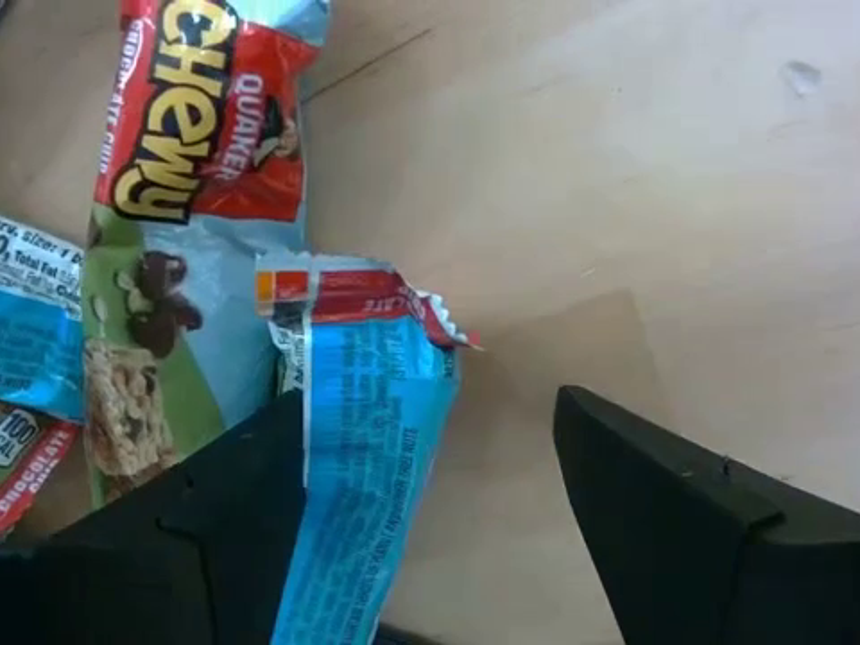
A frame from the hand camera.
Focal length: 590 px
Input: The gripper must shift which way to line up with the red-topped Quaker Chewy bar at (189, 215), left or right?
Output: Left
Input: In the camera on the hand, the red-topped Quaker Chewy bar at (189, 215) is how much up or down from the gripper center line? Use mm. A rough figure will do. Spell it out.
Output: Thirty-nine millimetres up
